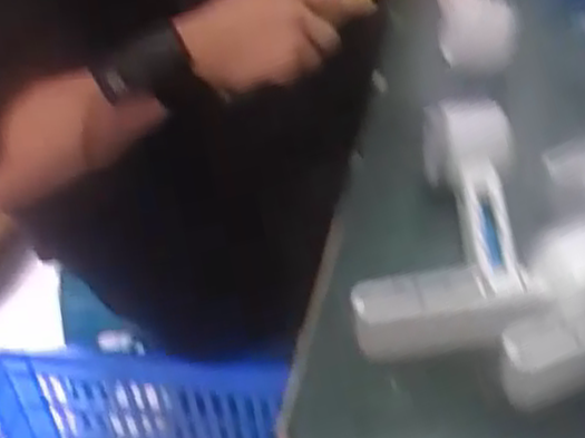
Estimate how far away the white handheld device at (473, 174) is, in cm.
56.5
